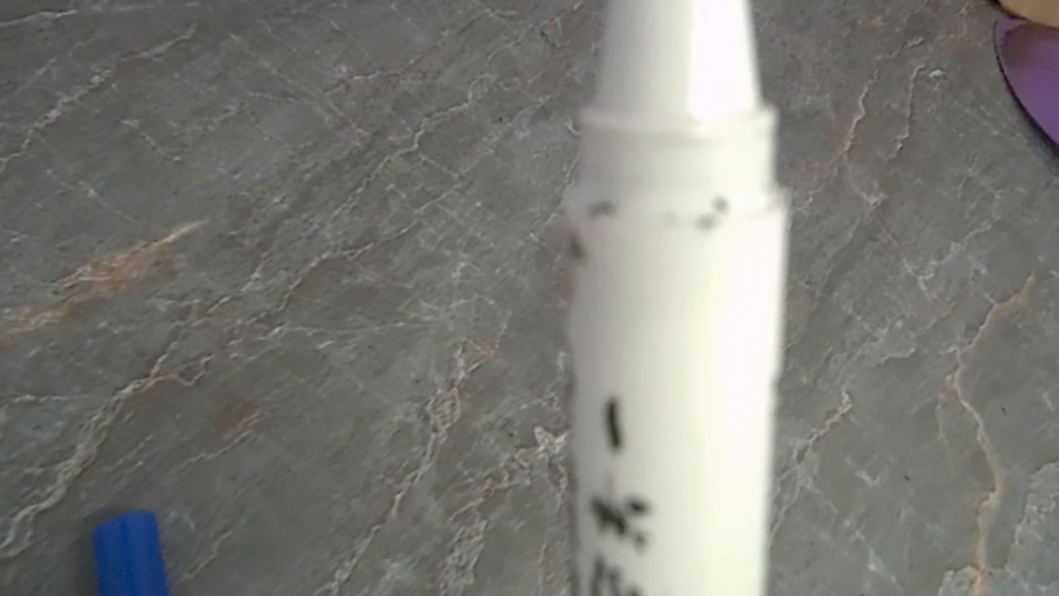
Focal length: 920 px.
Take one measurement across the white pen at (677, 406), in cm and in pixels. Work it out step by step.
Physical span ≈ 1.2 cm
Edge pixels: (573, 408), (772, 406)
Span in pixels = √((772 − 573)² + (408 − 406)²) = 199 px
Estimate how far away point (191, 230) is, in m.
0.256
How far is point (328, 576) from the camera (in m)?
0.226
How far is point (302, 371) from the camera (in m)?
0.248
